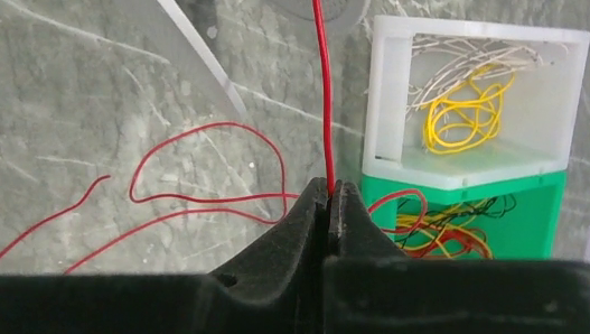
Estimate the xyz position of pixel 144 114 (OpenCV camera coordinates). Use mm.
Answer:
(-94, -34, 319)

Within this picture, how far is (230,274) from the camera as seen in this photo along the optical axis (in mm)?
79

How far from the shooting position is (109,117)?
1.020 feet

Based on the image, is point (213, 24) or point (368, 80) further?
point (368, 80)

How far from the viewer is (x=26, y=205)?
308mm

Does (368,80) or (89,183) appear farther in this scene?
(368,80)

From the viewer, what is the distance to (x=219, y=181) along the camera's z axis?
355 millimetres

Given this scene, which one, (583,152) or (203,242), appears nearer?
(203,242)

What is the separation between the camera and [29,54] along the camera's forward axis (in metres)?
0.283

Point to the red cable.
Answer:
(319, 30)

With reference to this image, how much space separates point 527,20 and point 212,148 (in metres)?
0.323

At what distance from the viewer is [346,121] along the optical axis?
38.4 centimetres

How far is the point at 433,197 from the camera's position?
35.2 centimetres

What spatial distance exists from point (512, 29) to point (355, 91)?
126 millimetres

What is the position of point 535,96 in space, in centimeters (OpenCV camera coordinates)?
(21.6, -6.2, 41.0)

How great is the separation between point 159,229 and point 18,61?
134 millimetres

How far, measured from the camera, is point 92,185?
1.047 ft

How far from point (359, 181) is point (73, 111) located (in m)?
0.218
